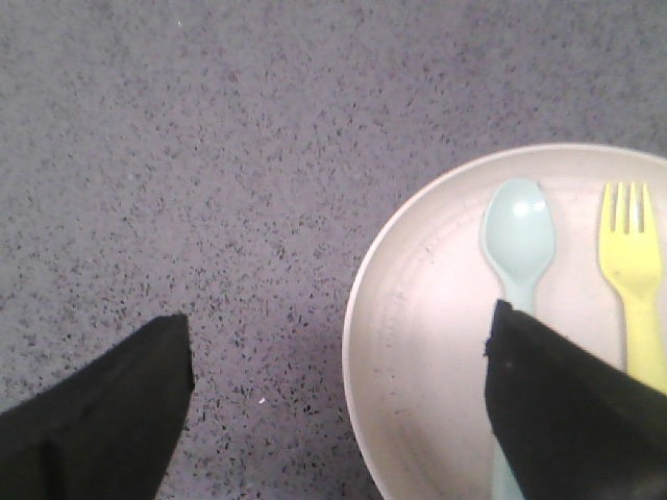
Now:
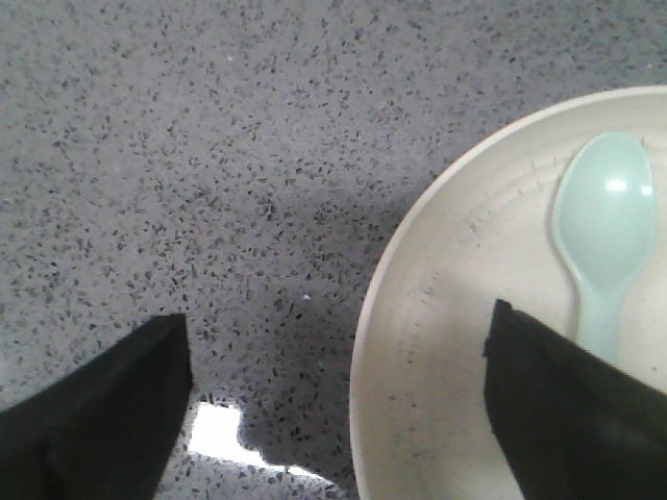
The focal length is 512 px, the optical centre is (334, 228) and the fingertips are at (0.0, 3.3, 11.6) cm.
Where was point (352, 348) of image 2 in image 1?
[343, 337]
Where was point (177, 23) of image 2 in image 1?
[211, 133]
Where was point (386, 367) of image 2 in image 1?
[369, 349]
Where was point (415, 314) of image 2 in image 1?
[389, 311]
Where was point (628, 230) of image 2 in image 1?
[535, 243]
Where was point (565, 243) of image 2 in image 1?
[492, 255]
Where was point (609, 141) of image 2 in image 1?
[514, 184]
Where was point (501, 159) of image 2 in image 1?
[440, 200]
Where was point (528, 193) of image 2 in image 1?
[464, 224]
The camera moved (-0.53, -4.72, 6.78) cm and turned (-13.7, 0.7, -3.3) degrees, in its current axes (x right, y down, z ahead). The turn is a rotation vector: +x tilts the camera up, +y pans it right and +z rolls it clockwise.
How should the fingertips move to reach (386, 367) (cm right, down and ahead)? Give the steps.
Match in image 1: (369, 349)
Lens distortion: small
Corrected for the turn = (369, 349) rotated by (13.7, -0.7, 3.3) degrees = (358, 226)
Parallax in y = 226 − 367 = -141 px
Pixels from centre = 226 − 228 = -2 px
Depth = (focal length × move down − pixels from centre × move ahead) ÷ parallax = (512 × (-4.72) − (-2) × 6.78) ÷ (-141) = (-2416.64 − (-13.56)) ÷ (-141) = -2403.08 ÷ (-141) = 17.0 cm
Right of the camera = (x − centre x) × depth ÷ focal length = (386 − 334) × 17.0 ÷ 512 = 1.7 cm
Down from the camera = (y − centre y) × depth ÷ focal length = (367 − 228) × 17.0 ÷ 512 = 4.6 cm
From the fingertips = (right, down, depth) − fingertips = (1.7, 4.6, 17.0) − (0.0, 3.3, 11.6) = (1.7, 1.3, 5.4) cm
Is that point where the fingertips would close? no
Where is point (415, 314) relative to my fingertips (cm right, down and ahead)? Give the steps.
Match in image 1: (389, 311)
Lens distortion: small
Corrected for the turn = (389, 311) rotated by (13.7, -0.7, 3.3) degrees = (381, 191)
Parallax in y = 191 − 314 = -123 px
Pixels from centre = 191 − 228 = -37 px
Depth = (focal length × move down − pixels from centre × move ahead) ÷ parallax = (512 × (-4.72) − (-37) × 6.78) ÷ (-123) = (-2416.64 − (-250.86)) ÷ (-123) = -2165.78 ÷ (-123) = 17.6 cm
Right of the camera = (x − centre x) × depth ÷ focal length = (415 − 334) × 17.6 ÷ 512 = 2.8 cm
Down from the camera = (y − centre y) × depth ÷ focal length = (314 − 228) × 17.6 ÷ 512 = 3.0 cm
From the fingertips = (right, down, depth) − fingertips = (2.8, 3.0, 17.6) − (0.0, 3.3, 11.6) = (2.8, -0.3, 6.0) cm
Is that point where the fingertips would close? no
